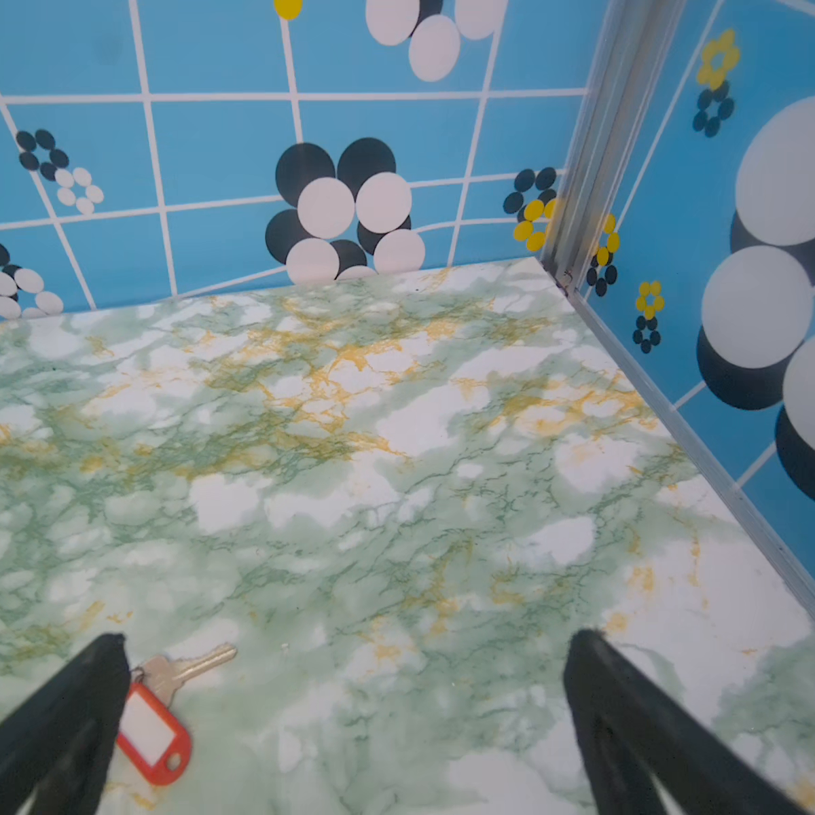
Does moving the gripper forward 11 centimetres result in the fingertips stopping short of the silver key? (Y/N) N.
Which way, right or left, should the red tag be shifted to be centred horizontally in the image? Right.
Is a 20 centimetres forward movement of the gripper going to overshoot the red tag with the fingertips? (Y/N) Y.
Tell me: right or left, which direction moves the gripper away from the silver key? Right.
